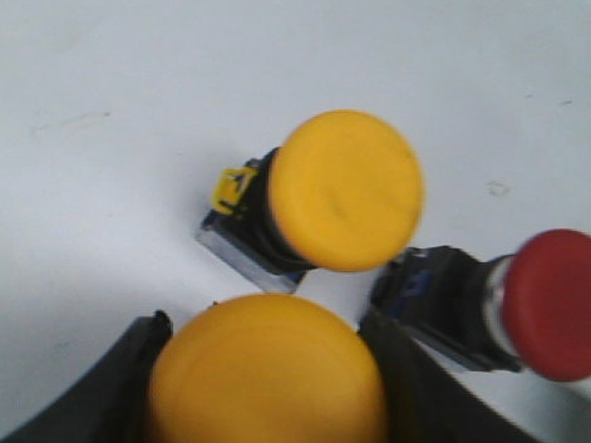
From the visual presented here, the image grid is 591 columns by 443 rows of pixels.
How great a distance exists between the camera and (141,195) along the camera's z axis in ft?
0.652

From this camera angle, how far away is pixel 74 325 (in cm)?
18.5

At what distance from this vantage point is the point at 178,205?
0.203 m

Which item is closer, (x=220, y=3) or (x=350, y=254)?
(x=350, y=254)

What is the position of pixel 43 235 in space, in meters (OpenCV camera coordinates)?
(-0.077, 0.004, 0.186)

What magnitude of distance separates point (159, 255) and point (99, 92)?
57 mm

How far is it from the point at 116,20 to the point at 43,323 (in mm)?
102

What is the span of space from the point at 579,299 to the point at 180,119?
132 mm

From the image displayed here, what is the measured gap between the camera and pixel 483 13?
26.1cm

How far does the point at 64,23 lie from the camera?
0.198 metres

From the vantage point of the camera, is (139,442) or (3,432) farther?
(3,432)

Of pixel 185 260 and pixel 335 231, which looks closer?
pixel 335 231

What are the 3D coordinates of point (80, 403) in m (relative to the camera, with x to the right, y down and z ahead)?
(-0.030, 0.026, 0.086)

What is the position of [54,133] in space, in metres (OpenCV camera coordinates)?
(-0.076, -0.028, 0.192)

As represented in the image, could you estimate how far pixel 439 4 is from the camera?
25.4 cm

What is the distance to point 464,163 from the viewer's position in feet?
0.809

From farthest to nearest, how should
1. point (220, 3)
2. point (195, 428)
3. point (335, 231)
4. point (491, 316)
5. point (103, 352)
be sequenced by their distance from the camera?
point (220, 3), point (103, 352), point (491, 316), point (335, 231), point (195, 428)

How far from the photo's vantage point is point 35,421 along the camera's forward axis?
8.1 centimetres

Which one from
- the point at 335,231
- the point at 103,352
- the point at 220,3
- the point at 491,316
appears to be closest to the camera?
the point at 335,231

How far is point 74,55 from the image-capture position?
198 millimetres

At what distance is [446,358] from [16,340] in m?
0.135

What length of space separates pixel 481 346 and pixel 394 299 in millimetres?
38

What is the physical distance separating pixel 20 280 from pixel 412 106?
6.08 inches
